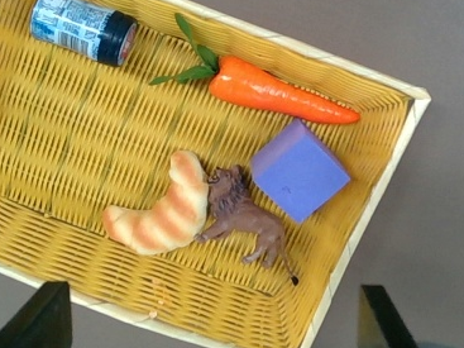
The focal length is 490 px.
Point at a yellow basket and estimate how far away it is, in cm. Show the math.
Location: (44, 134)
Edge pixels: (95, 309), (206, 9)
Size in pixels = sqrt((206 - 95)^2 + (309 - 9)^2) = 320 px
Actual size ≈ 29.2 cm
Depth = focal length * actual size / size in pixels = 490 * 29.2 / 320 = 44.7 cm
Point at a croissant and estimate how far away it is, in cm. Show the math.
Location: (166, 228)
Edge pixels: (125, 244), (205, 178)
Size in pixels = sqrt((205 - 125)^2 + (244 - 178)^2) = 104 px
Actual size ≈ 10.2 cm
Depth = focal length * actual size / size in pixels = 490 * 10.2 / 104 = 48.1 cm
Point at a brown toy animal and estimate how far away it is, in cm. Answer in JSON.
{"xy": [237, 213], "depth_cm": 46.7}
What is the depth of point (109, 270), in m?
0.479
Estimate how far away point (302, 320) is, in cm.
46.3
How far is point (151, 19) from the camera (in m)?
0.438
